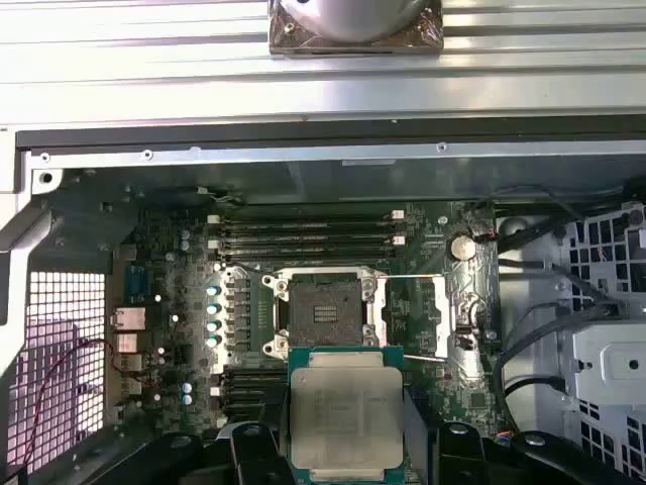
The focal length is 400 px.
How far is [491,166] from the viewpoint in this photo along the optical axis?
0.23m

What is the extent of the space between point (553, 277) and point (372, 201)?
0.17m

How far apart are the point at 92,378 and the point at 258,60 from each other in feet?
0.79

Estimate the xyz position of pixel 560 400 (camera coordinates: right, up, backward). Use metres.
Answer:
(0.201, -0.128, -0.332)

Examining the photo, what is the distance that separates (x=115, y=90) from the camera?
19.3 centimetres

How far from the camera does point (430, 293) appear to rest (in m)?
0.33

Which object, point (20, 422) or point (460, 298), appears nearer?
point (20, 422)

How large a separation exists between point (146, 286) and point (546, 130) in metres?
0.30

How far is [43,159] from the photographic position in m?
0.19

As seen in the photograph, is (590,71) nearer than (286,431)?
No

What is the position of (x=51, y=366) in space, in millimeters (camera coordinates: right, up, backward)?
(-161, -71, -237)

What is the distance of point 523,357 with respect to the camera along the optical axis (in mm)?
335

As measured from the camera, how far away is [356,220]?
33.1 cm

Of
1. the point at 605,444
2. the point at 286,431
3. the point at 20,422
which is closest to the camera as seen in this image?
the point at 286,431

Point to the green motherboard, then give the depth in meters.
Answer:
(173, 304), 0.330 meters

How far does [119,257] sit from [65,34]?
0.16m

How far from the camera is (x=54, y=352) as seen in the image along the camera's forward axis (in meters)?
0.24

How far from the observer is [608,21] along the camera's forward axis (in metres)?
0.19
